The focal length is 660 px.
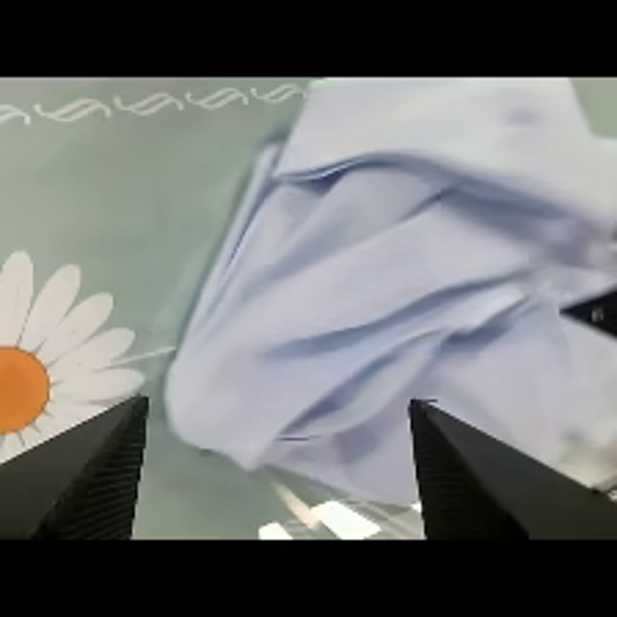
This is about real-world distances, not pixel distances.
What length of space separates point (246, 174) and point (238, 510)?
17.1 centimetres

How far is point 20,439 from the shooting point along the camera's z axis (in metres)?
0.285

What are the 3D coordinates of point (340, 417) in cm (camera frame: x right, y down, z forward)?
(2.9, 5.4, 36.3)

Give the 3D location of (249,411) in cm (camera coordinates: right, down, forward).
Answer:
(-1.9, 4.7, 33.6)

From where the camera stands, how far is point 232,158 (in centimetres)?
33.2

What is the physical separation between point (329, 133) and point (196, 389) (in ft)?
0.508

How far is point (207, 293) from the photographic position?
1.072ft

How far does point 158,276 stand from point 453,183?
0.612 feet

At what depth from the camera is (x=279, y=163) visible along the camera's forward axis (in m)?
0.345

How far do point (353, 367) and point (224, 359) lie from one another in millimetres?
75

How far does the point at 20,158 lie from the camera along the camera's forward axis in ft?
0.929

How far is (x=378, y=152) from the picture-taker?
369 millimetres

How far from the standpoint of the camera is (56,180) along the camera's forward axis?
291 mm

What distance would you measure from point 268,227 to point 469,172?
0.131m

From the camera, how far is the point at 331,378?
0.357 meters

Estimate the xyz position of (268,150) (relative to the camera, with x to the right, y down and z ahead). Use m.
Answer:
(-0.010, -0.087, 0.342)

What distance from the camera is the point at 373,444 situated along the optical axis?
1.231 ft

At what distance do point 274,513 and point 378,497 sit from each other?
0.222 feet
